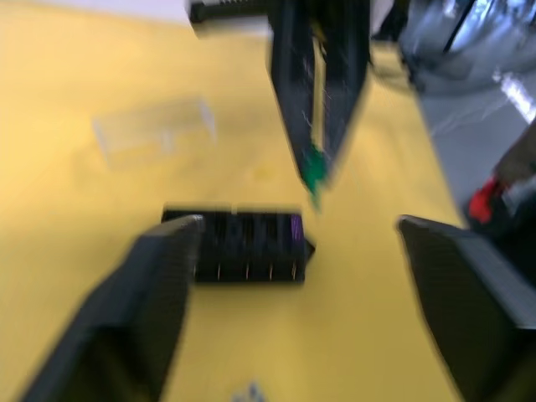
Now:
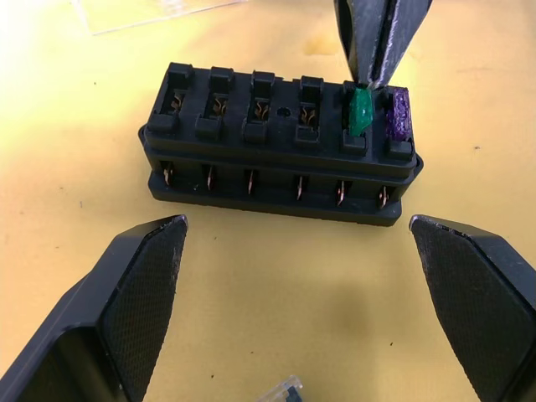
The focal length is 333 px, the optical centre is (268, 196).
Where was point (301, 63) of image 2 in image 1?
[248, 187]
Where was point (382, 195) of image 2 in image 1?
[293, 273]
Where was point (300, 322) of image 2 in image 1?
[249, 349]
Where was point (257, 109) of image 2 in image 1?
[222, 227]
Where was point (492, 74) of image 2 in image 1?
[364, 190]
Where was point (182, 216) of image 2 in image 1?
on the gripper
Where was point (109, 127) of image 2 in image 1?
[128, 234]
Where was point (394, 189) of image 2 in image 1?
[299, 270]
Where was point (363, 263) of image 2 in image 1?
[285, 313]
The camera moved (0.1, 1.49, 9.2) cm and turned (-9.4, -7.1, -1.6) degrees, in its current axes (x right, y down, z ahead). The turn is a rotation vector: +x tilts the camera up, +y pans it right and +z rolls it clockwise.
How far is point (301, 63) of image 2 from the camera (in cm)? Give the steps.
Same point in image 1: (248, 187)
Lens distortion: small
Without the rotation = (248, 187) rotated by (9.4, 7.1, 1.6) degrees = (290, 132)
Disparity in y = 132 − 63 = 69 px
Pixels from centre = 132 − 196 = -64 px
Depth = (focal length × move down − pixels from centre × move ahead) ÷ disparity = (333 × 1.49 − (-64) × 9.2) ÷ 69 = (496.17 − (-588.8)) ÷ 69 = 1084.97 ÷ 69 = 15.7 cm
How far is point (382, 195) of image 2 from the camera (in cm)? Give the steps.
Same point in image 1: (293, 273)
Lens distortion: small
Without the rotation = (293, 273) rotated by (9.4, 7.1, 1.6) degrees = (333, 219)
Disparity in x = 333 − 382 = -49 px
Pixels from centre = 333 − 268 = 65 px
Depth = (focal length × move right − pixels from centre × move ahead) ÷ disparity = (333 × 0.1 − 65 × 9.2) ÷ (-49) = (33.3 − 598) ÷ (-49) = -564.7 ÷ (-49) = 11.5 cm
